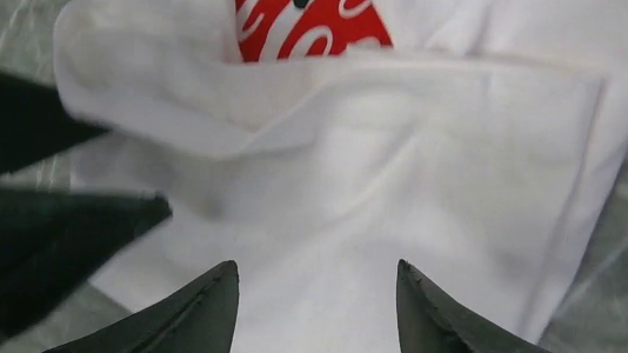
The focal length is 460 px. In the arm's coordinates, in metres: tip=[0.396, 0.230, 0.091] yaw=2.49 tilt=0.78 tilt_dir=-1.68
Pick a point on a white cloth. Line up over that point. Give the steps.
White cloth: pixel (459, 152)
Where the gripper would land: (396, 222)
Gap right in the image ~ 0.027 m
Gap up in the image ~ 0.033 m
Image right, in the arm's axes = (cos(yaw), sin(yaw)) = (cos(2.49), sin(2.49)) = (-0.795, 0.606)
Image up, in the arm's axes = (-sin(yaw), cos(yaw)) = (-0.606, -0.795)
Move = gap right * image right + gap up * image up = 0.027 * (-0.795, 0.606) + 0.033 * (-0.606, -0.795) = (-0.041, -0.010) m
Target = tip + move = (0.396, 0.230) + (-0.041, -0.010) = (0.355, 0.220) m
Length of the move = sqrt((-0.041)**2 + (-0.010)**2) = 0.042 m
Lined up before moving (within 0.02 m)? 0.042 >= 0.02, so no
